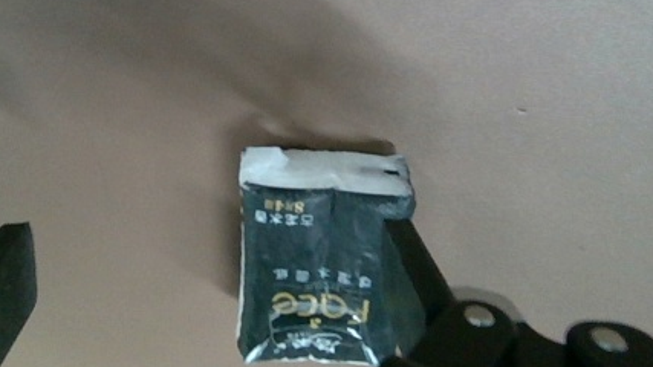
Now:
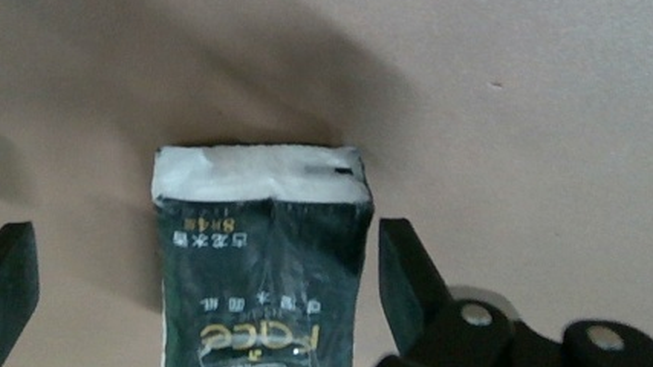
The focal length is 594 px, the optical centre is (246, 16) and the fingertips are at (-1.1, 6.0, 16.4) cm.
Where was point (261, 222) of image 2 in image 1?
[325, 208]
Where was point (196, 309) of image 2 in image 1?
[270, 277]
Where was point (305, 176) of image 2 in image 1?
[360, 174]
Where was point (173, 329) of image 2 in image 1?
[250, 294]
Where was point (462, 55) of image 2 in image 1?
[492, 84]
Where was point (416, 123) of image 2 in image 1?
[454, 139]
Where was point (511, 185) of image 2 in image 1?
[536, 197]
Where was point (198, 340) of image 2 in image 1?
[269, 305]
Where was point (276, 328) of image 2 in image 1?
[333, 300]
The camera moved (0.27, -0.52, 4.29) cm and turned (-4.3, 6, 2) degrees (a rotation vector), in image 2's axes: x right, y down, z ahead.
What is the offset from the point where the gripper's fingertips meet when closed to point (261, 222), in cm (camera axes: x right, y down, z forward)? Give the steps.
Same point in image 1: (325, 208)
Lens distortion: small
With the camera's turn undone = (325, 208) rotated by (4.3, -6, -2) degrees = (267, 157)
Shift in y = 157 - 222 = -65 px
Pixels from centre = 157 - 16 = 141 px
Depth = (focal length · move down - pixels from centre · move ahead) / shift = (594 · (-0.52) - 141 · 4.29) / (-65) = (-308.88 - 604.89) / (-65) = -913.77 / (-65) = 14.1 cm
Right of the camera = (x - centre x) · depth / focal length = (261 - 246) · 14.1 / 594 = 0.4 cm
Down from the camera = (y - centre y) · depth / focal length = (222 - 16) · 14.1 / 594 = 4.9 cm
From the fingertips = (right, down, depth) - fingertips = (0.4, 4.9, 14.1) - (-1.1, 6.0, 16.4) = (1.5, -1.1, -2.3) cm
Is that point where the fingertips would close? maybe
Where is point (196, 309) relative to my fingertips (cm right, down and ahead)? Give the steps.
Same point in image 1: (270, 277)
Lens distortion: small
With the camera's turn undone = (270, 277) rotated by (4.3, -6, -2) degrees = (216, 226)
Shift in y = 226 - 309 = -83 px
Pixels from centre = 226 - 16 = 210 px
Depth = (focal length · move down - pixels from centre · move ahead) / shift = (594 · (-0.52) - 210 · 4.29) / (-83) = (-308.88 - 900.9) / (-83) = -1209.78 / (-83) = 14.6 cm
Right of the camera = (x - centre x) · depth / focal length = (196 - 246) · 14.6 / 594 = -1.2 cm
Down from the camera = (y - centre y) · depth / focal length = (309 - 16) · 14.6 / 594 = 7.2 cm
From the fingertips = (right, down, depth) - fingertips = (-1.2, 7.2, 14.6) - (-1.1, 6.0, 16.4) = (-0.1, 1.2, -1.8) cm
Is that point where the fingertips would close? maybe
